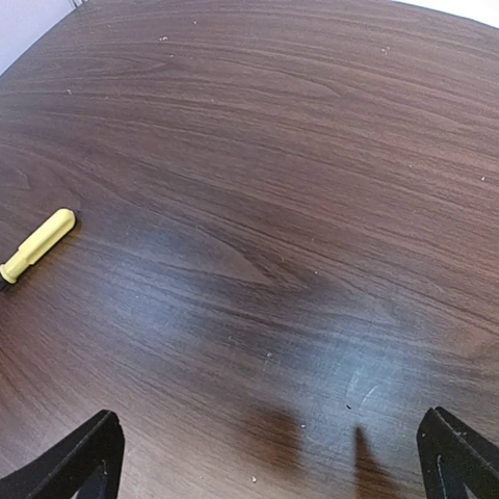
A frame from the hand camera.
- left or right from the fingertips to the screwdriver: left
- the screwdriver along-axis offset from the jaw tips: 6.8 inches
